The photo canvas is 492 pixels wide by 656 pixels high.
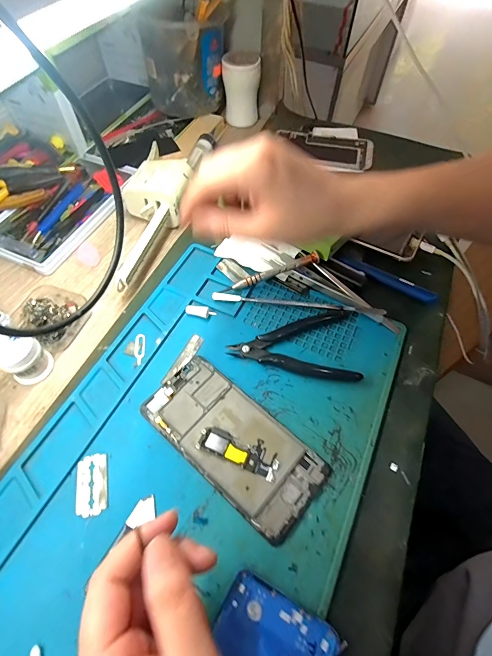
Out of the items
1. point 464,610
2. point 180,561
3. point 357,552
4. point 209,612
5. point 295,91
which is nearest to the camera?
point 180,561

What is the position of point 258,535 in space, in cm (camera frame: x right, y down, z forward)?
(0.9, 14.9, 24.8)

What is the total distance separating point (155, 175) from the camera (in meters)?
0.40

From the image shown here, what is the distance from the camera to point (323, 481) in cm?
26.9

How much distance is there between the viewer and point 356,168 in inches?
19.05

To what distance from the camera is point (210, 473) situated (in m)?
0.27

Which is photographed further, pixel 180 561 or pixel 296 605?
pixel 296 605

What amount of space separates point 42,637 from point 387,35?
225.1 cm

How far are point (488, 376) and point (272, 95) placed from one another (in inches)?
42.27

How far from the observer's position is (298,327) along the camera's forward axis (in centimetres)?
34.4

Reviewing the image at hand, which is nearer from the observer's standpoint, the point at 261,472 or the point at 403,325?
the point at 261,472

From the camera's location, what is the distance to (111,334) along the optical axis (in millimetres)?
340

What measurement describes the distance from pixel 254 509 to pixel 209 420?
0.08 meters

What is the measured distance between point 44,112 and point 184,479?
0.47 meters

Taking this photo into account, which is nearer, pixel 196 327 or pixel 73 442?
pixel 73 442

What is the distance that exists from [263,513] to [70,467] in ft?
0.50

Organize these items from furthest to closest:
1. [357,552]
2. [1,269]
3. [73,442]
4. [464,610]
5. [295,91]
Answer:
[295,91]
[1,269]
[464,610]
[73,442]
[357,552]

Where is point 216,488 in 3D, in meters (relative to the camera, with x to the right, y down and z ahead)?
(-0.023, 0.122, 0.264)

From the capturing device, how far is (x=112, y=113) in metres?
0.62

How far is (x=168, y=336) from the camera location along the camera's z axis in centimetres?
33.5

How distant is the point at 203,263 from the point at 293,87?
324 mm

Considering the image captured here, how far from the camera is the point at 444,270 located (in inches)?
14.95

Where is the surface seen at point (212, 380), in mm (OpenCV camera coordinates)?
(-30, 47, 309)
